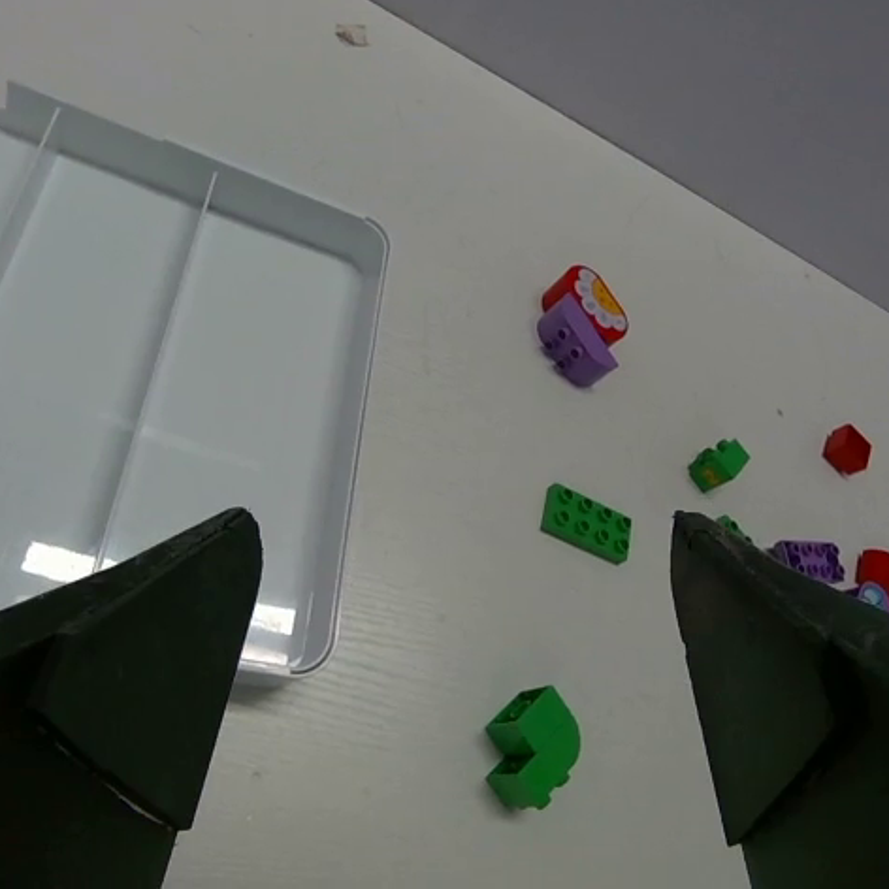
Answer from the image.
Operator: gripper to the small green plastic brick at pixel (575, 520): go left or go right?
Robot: From what I can see, right.
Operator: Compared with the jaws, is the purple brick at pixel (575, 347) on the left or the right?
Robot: I'd say right.
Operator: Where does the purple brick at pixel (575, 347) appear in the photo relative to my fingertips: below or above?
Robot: The purple brick at pixel (575, 347) appears above the fingertips in the photo.
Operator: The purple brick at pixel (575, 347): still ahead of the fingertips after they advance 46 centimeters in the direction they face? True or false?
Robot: False
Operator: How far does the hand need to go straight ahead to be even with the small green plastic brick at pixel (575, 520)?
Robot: Still 18.3 centimeters.
